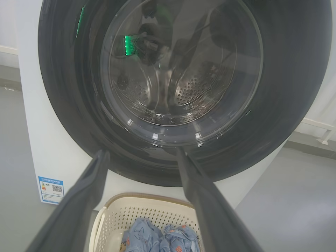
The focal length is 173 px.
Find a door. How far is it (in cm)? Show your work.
Pixel: (63, 87)
Edges: (46, 93), (316, 93)
Size in the image = 316 − 46 = 270 px
Actual size ≈ 46.1 cm
Distance from the camera = focal length × actual size / size in the image = 173 × 46.1 / 270 = 29.5 cm
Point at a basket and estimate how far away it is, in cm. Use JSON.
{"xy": [112, 216], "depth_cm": 46.1}
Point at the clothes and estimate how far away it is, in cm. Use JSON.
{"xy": [154, 240], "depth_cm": 43.7}
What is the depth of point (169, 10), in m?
0.277
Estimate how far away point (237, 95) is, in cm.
34.4
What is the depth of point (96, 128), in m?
0.342
